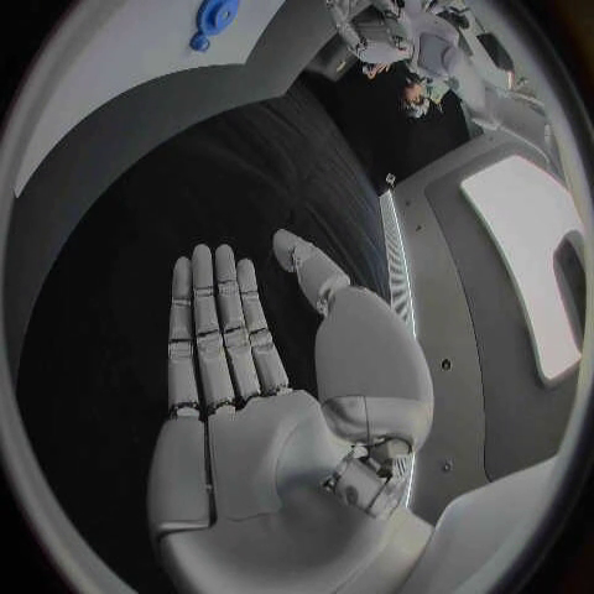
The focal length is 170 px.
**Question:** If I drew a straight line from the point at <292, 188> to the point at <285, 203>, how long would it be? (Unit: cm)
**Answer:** 14.9 cm.

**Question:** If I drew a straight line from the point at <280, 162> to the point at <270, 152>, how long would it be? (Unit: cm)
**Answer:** 8.1 cm.

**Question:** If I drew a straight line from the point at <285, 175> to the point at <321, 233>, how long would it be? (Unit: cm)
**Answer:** 38.6 cm.

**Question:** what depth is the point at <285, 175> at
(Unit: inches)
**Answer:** 36.7 in.

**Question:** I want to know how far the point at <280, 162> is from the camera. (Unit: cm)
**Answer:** 92.1 cm.

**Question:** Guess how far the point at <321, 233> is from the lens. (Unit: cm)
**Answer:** 109.2 cm.

